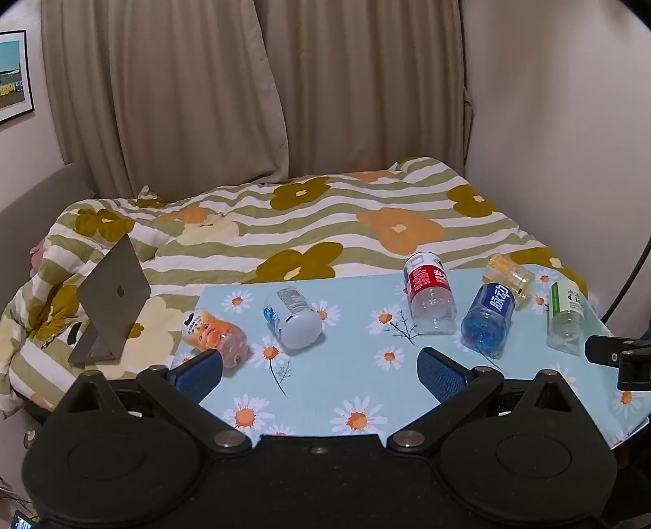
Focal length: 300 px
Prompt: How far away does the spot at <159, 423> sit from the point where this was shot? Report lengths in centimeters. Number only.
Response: 6.1

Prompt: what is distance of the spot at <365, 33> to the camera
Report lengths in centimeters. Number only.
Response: 105.8

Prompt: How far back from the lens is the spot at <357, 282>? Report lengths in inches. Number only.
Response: 19.8

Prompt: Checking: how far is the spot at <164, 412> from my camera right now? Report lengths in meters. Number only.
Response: 0.071

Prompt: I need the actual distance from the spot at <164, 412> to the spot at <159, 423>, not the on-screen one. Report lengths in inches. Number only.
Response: 0.4

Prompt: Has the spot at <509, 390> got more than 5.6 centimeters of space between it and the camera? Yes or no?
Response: yes

